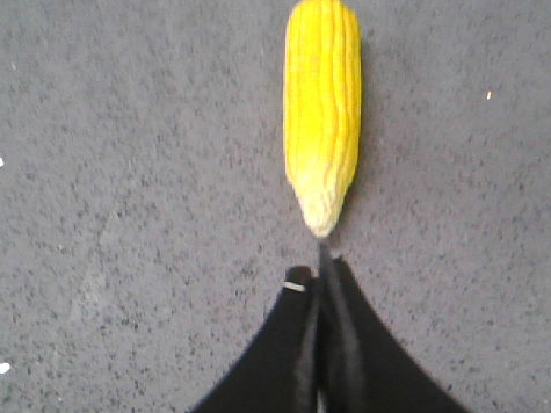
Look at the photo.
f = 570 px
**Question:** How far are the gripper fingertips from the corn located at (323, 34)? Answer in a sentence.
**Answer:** The corn sits 267 mm from the gripper's fingertips.

